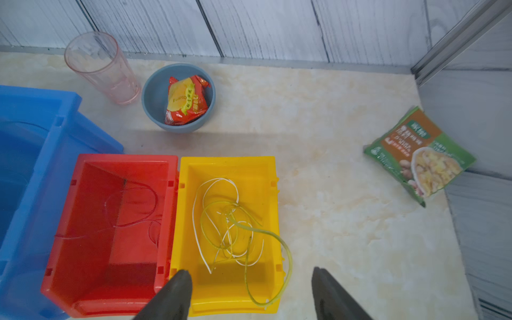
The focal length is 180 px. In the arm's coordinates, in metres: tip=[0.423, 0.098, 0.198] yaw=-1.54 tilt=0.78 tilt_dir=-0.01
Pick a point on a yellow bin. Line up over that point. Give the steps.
Yellow bin: pixel (227, 160)
Where the gripper would land: (248, 247)
Offset right in the picture ≈ -0.029 m
Offset up in the picture ≈ 0.098 m
Picture right, in the arm's axes = (cos(yaw), sin(yaw)) = (cos(-1.54), sin(-1.54)) = (0.031, -1.000)
Picture up, in the arm's axes = (-sin(yaw), cos(yaw)) = (1.000, 0.031)
Move = offset right · picture right + offset up · picture up = -0.029 · (0.031, -1.000) + 0.098 · (1.000, 0.031) = (0.097, 0.032) m
Target = tip + move = (0.423, 0.098) + (0.097, 0.032) = (0.520, 0.130) m
Distance to move = √(0.097² + 0.032²) = 0.102 m
Lined up before moving (within 0.02 m)? 0.102 ≥ 0.02, so no
